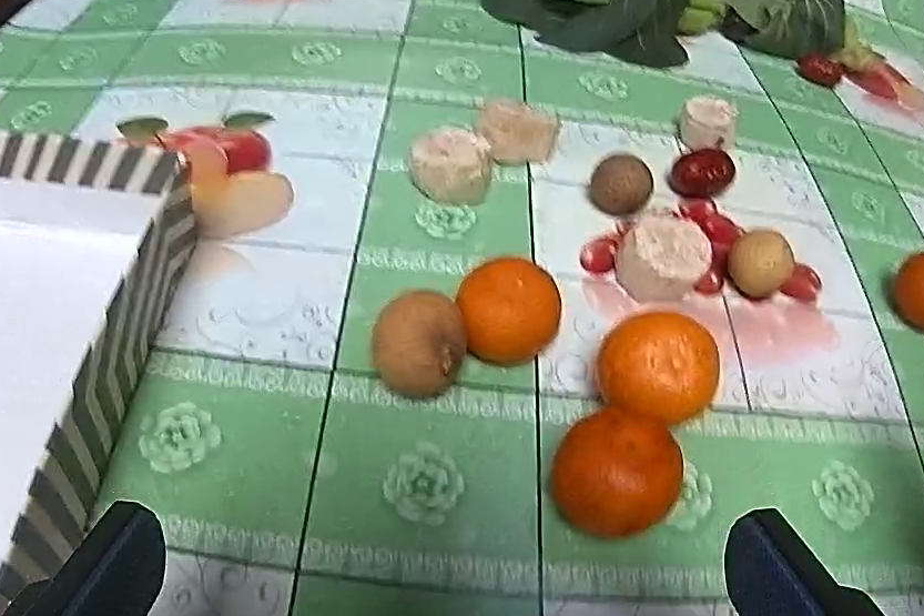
Question: In the camera image, which one lacks the other on its left side: the red date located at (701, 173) or the brown round fruit located at (417, 333)?
Answer: the brown round fruit

Question: To line the brown round fruit located at (417, 333) up vertically with the red date in the picture, must the brown round fruit located at (417, 333) slide to the right?
Answer: yes

Question: After spinning the image half a turn, is the white tray located at (4, 259) on the left-hand side?
Answer: no

